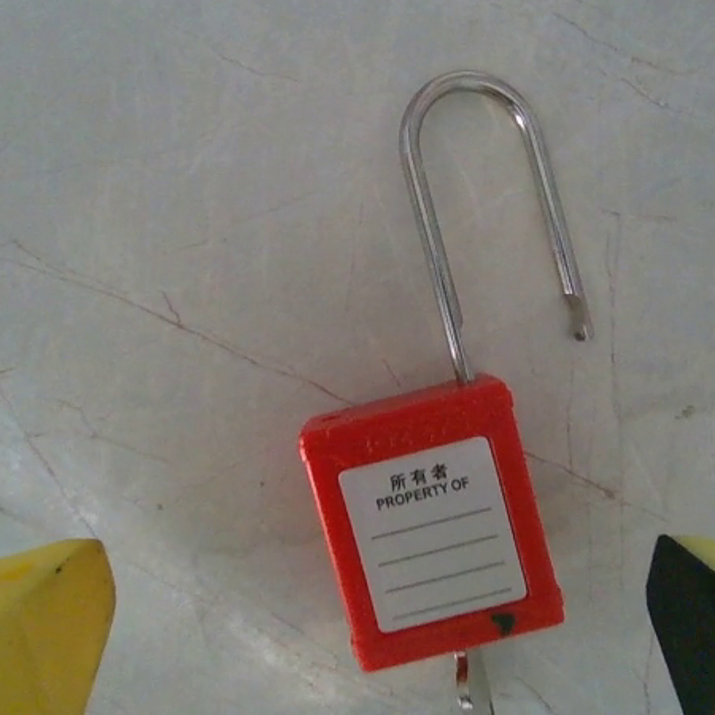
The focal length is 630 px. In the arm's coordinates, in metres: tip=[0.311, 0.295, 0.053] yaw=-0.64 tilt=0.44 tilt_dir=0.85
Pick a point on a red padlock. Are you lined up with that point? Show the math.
Red padlock: at (418, 475)
Spot straight below the gripper: (376, 534)
Error right in the image ≈ 0.007 m
Error up in the image ≈ 0.010 m
Image right, in the arm's axes = (cos(yaw), sin(yaw)) = (cos(-0.64), sin(-0.64)) = (0.802, -0.597)
Image up, in the arm's axes = (-sin(yaw), cos(yaw)) = (0.597, 0.802)
Move = error right × image right + error up × image up = 0.007 × (0.802, -0.597) + 0.010 × (0.597, 0.802) = (0.012, 0.004) m
Target = tip + move = (0.311, 0.295) + (0.012, 0.004) = (0.323, 0.299) m
Length of the move = √(0.012² + 0.004²) = 0.013 m
Lined up (within 0.02 m)? 0.013 < 0.02, so yes
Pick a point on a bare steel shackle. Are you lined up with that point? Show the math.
Bare steel shackle: at (482, 83)
Spot straight below the gripper: (376, 534)
Error right in the image ≈ 0.022 m
Error up in the image ≈ 0.085 m
Image right, in the arm's axes = (cos(yaw), sin(yaw)) = (cos(-0.64), sin(-0.64)) = (0.802, -0.597)
Image up, in the arm's axes = (-sin(yaw), cos(yaw)) = (0.597, 0.802)
Move = error right × image right + error up × image up = 0.022 × (0.802, -0.597) + 0.085 × (0.597, 0.802) = (0.068, 0.055) m
Target = tip + move = (0.311, 0.295) + (0.068, 0.055) = (0.379, 0.350) m
Length of the move = √(0.068² + 0.055²) = 0.087 m
Lined up (within 0.02 m)? 0.087 ≥ 0.02, so no
